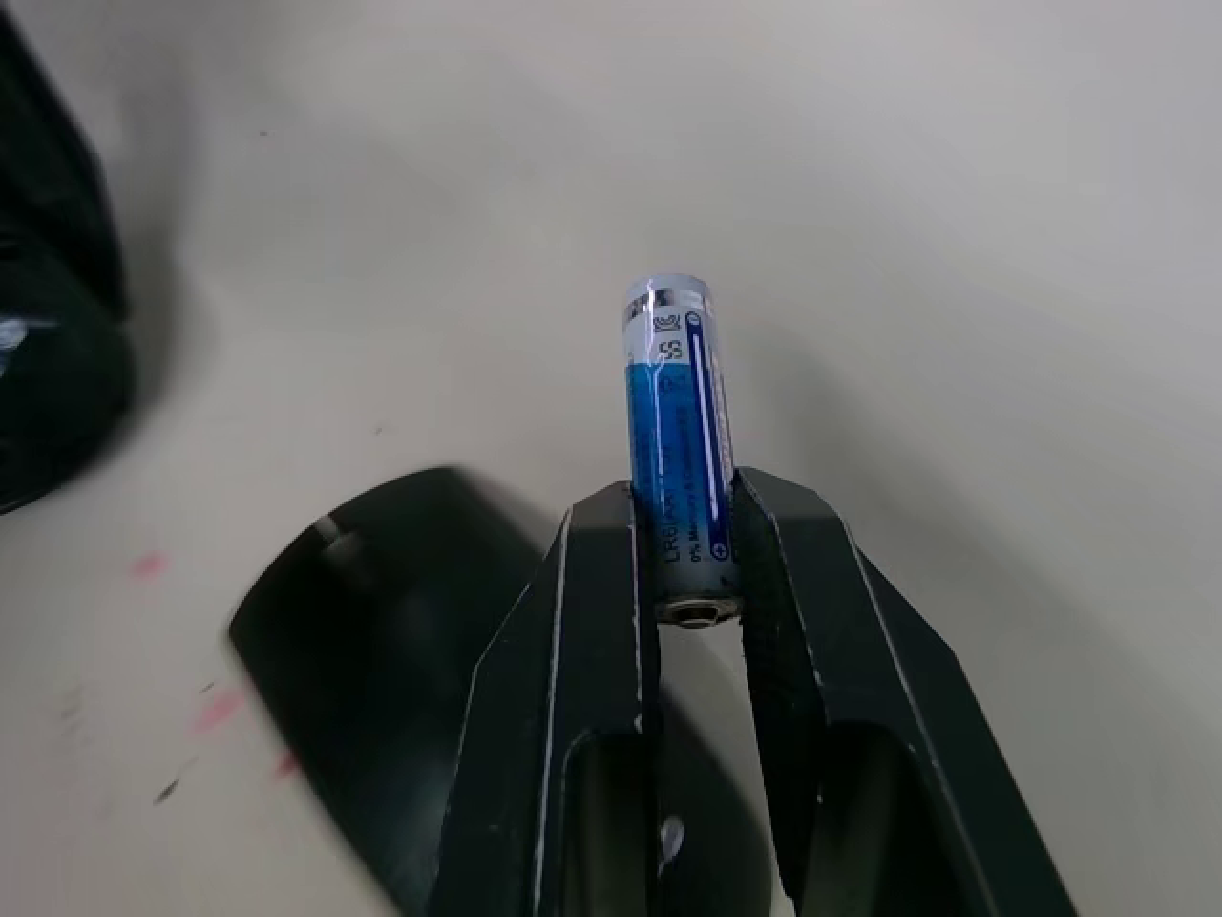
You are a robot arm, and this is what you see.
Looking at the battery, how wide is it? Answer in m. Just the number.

0.013

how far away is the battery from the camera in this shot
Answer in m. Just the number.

0.102

